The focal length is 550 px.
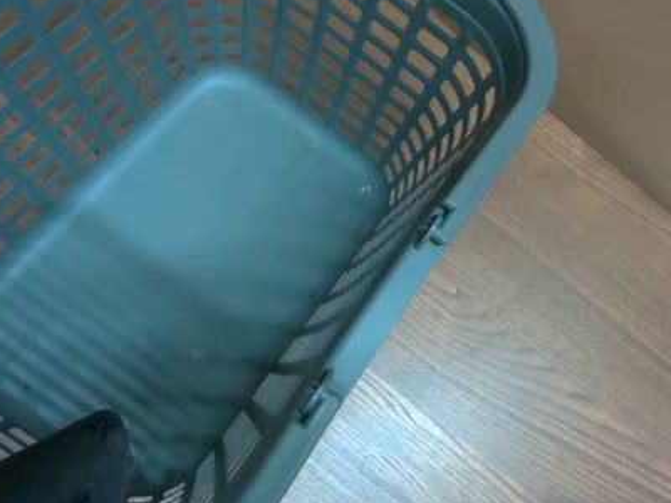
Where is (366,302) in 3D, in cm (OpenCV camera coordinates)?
(1.6, 2.5, 26.7)

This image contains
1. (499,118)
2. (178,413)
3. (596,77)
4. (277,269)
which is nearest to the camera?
(499,118)

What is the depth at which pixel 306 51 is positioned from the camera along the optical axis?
0.484 m

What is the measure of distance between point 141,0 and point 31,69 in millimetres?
97

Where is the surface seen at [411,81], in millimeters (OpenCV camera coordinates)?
(62, -136, 432)

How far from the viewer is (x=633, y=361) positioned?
0.565 m

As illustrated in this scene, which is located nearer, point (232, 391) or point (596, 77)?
point (232, 391)

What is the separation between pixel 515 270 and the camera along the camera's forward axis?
0.576m

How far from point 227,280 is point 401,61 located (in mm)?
248

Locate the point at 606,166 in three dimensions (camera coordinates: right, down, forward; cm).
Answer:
(32.9, -10.3, 62.7)

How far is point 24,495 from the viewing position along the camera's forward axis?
0.072m

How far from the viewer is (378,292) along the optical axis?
266 millimetres

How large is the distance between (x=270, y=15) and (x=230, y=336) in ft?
0.920

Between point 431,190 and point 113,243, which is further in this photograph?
point 113,243

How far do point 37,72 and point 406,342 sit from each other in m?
0.375

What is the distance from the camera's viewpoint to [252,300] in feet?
1.671

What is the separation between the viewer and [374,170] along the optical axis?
54.7 cm

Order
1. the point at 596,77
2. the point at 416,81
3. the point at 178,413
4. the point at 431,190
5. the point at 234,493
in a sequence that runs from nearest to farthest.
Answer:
the point at 234,493, the point at 431,190, the point at 416,81, the point at 178,413, the point at 596,77

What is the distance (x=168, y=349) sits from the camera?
1.611 feet

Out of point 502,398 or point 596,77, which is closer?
point 502,398

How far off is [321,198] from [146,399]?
0.236 metres

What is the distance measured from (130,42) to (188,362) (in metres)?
0.266

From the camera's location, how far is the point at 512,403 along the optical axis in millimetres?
537
